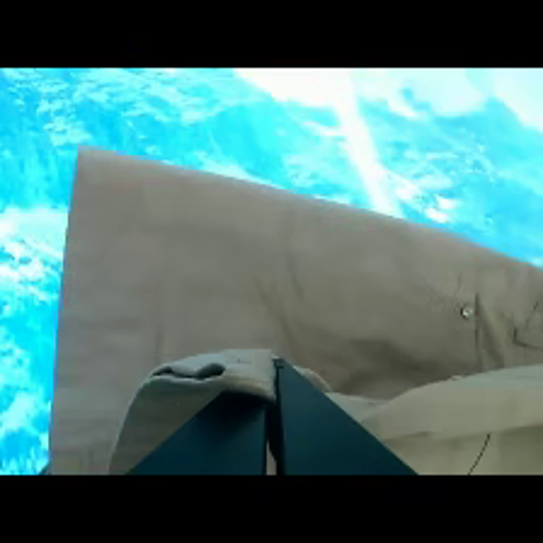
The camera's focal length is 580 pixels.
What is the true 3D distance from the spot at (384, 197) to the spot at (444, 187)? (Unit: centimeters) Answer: around 7.5 centimeters
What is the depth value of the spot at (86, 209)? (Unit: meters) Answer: around 0.355 meters
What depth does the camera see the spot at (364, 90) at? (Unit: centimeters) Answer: around 51.2 centimeters
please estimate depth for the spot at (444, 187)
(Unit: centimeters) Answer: around 52.2 centimeters
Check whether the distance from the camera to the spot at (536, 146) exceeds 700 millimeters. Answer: no
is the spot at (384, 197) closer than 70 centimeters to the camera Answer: yes
